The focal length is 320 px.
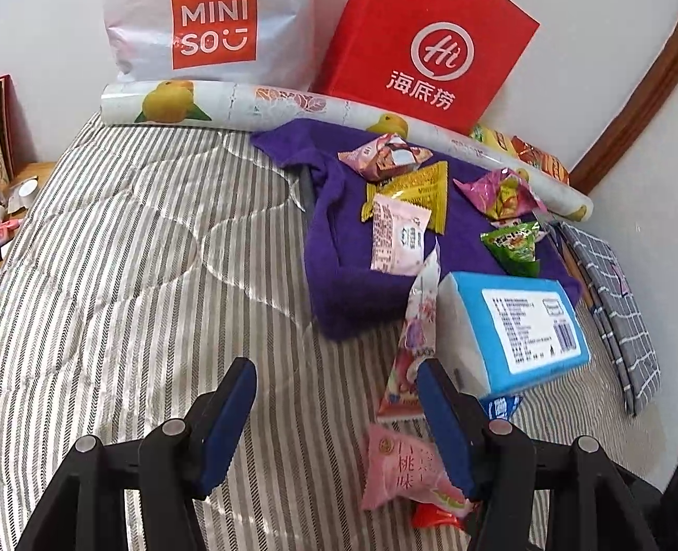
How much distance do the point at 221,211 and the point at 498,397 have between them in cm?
24.7

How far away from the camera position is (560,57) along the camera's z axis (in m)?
0.392

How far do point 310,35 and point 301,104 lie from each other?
91 mm

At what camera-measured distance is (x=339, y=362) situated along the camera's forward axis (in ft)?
0.682

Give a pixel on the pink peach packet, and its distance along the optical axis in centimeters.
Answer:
(405, 473), 14.6 centimeters

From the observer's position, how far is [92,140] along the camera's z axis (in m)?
0.245

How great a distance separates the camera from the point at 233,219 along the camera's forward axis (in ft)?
0.819

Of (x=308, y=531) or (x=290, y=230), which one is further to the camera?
(x=290, y=230)

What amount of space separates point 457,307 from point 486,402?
0.065 meters

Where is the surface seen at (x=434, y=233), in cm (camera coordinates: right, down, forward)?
(9.8, -4.3, 31.6)

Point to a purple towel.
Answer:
(342, 243)

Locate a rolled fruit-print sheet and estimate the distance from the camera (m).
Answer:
(259, 107), 0.290 m

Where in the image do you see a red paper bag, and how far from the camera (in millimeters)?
(431,39), 297 millimeters

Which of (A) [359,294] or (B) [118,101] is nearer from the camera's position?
(A) [359,294]

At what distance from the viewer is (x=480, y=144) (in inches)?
15.72

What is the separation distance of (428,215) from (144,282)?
9.29 inches

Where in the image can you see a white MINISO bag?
(212, 8)

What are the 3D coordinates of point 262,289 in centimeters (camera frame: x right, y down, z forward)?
(-5.4, 1.0, 22.1)

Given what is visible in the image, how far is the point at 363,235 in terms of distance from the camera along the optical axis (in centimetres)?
27.8

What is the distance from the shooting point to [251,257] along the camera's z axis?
0.764 feet

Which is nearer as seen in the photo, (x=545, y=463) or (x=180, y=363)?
(x=545, y=463)

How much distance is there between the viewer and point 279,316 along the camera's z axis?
213 millimetres

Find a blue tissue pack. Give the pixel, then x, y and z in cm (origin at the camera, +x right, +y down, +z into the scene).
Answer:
[515, 327], at (12.4, 3.6, 19.9)
